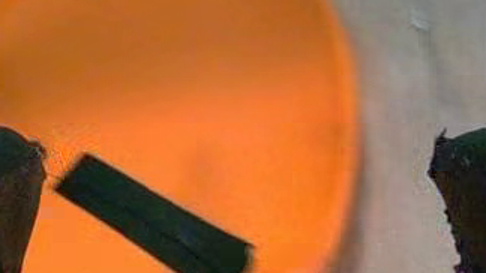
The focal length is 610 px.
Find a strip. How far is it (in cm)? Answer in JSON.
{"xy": [156, 222], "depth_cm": 19.6}
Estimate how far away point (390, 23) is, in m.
0.232
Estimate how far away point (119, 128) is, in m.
0.230
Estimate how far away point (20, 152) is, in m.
0.092
